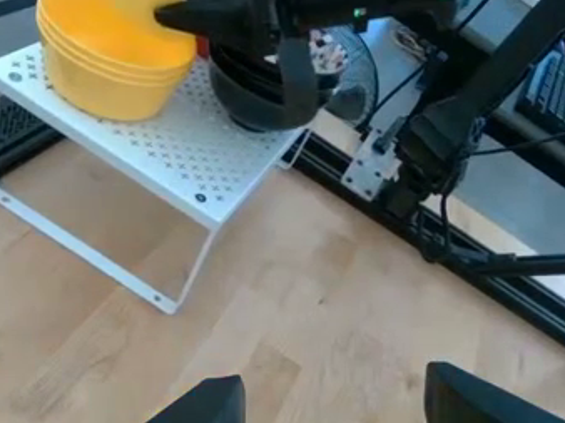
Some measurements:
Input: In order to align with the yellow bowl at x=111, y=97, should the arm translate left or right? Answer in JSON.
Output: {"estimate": "left"}
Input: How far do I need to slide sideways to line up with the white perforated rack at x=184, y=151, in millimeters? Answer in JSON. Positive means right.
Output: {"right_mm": -90}
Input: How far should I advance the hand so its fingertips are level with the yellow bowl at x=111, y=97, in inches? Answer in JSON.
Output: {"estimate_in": 12.9}
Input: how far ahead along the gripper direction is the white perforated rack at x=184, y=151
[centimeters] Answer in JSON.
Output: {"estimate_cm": 35.8}
